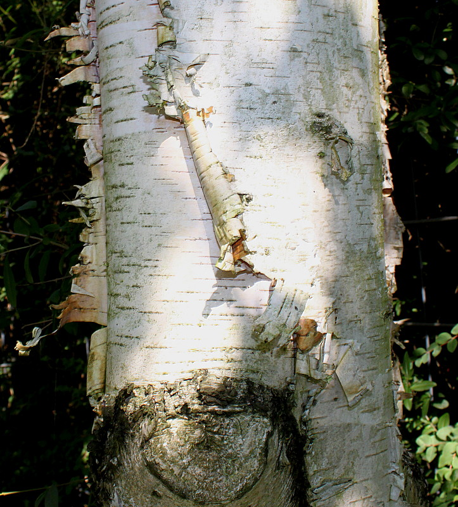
Operator: Give the depth of the green leaf located at (28, 268) relative to the camera. A rough figure will do.
Robot: 839 mm
Operator: Measure the straight-line distance from the green leaf located at (28, 268) to the spot at (425, 303). A rough figure will do.
Robot: 589 mm
Operator: Distance of the spot at (425, 303) from the lens? A rough figure will do.
Robot: 1050 mm
Operator: What's the range from the camera to the spot at (231, 263)? A rough figure will do.
Robot: 539 mm
Operator: What distance is the spot at (345, 136) from the camera at? A rough figure will do.
Robot: 565 mm
